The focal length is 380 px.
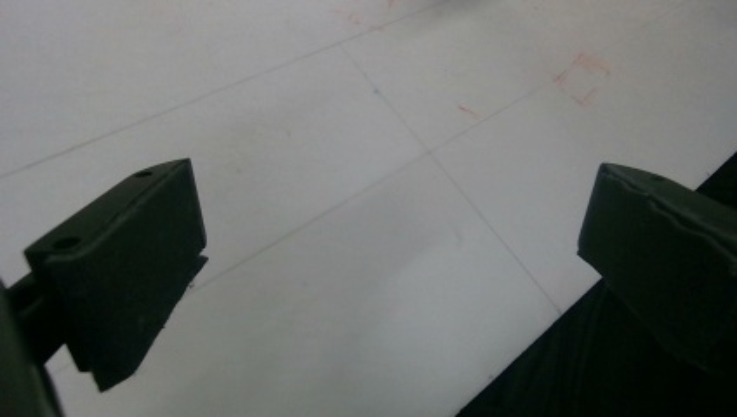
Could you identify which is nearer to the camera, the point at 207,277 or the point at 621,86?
the point at 207,277

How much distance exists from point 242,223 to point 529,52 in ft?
0.723

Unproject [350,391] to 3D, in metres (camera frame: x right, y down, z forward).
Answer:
(-0.008, 0.076, 0.156)

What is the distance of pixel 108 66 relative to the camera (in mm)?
200

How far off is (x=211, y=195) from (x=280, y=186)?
3.3 centimetres

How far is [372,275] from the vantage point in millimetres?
178

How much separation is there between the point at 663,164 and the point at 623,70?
0.251 feet

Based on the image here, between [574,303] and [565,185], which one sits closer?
[574,303]

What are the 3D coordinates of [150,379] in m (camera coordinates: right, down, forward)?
(-0.085, 0.066, 0.145)

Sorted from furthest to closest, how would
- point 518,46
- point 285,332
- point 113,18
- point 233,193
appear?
1. point 518,46
2. point 113,18
3. point 233,193
4. point 285,332

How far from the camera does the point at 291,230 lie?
180mm

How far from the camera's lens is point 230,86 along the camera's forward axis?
0.682 ft

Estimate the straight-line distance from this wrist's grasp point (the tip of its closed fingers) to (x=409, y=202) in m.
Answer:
0.091

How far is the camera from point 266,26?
0.230 meters

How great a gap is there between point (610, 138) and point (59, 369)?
1.007ft

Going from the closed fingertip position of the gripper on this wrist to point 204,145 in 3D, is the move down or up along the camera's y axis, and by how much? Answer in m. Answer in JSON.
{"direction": "up", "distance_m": 0.028}

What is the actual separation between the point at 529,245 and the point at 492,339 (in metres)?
0.055

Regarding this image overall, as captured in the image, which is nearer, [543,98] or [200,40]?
[200,40]

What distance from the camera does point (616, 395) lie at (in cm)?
17.6

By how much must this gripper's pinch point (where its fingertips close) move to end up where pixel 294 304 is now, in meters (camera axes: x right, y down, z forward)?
(-0.037, 0.047, 0.059)

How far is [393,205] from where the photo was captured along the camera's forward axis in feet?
0.639

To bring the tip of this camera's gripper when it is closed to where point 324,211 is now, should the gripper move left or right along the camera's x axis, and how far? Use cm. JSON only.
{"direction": "left", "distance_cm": 2.7}

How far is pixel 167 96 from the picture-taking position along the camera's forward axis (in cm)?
19.9

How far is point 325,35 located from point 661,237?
218 millimetres

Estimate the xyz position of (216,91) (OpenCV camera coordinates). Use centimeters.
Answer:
(-8.3, -6.4, 20.5)

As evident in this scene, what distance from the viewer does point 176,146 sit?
188 mm

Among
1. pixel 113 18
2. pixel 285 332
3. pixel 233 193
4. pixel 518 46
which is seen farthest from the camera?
pixel 518 46
